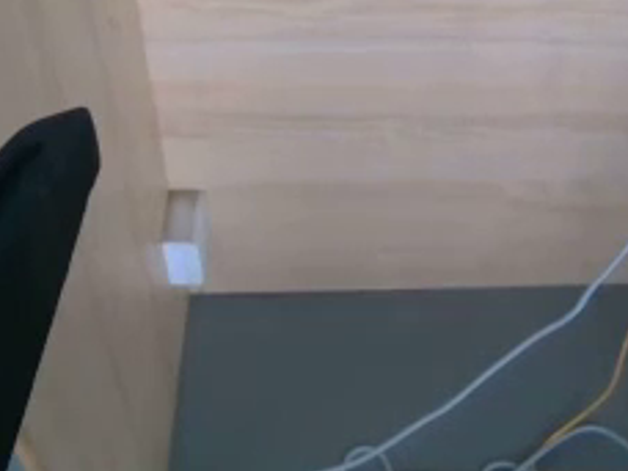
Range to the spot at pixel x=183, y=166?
1.065 meters
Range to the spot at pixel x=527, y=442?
1.132 meters
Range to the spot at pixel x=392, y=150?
1.063 meters
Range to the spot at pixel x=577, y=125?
1.048 meters
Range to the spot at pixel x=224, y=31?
0.930 meters
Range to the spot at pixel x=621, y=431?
1.142 meters
